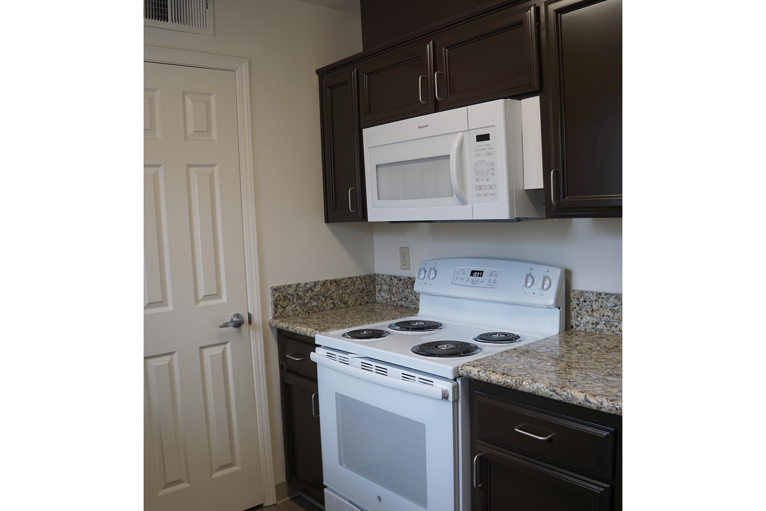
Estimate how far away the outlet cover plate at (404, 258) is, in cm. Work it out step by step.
Opposite edges: (404, 246), (405, 270)
Real size ~ 12.1 cm
Size in pixels = sqrt((405 - 404)**2 + (270 - 246)**2) = 24 px
Focal length ~ 560 px
Depth = focal length * real size / size in pixels = 560 * 12.1 / 24 = 282.3 cm
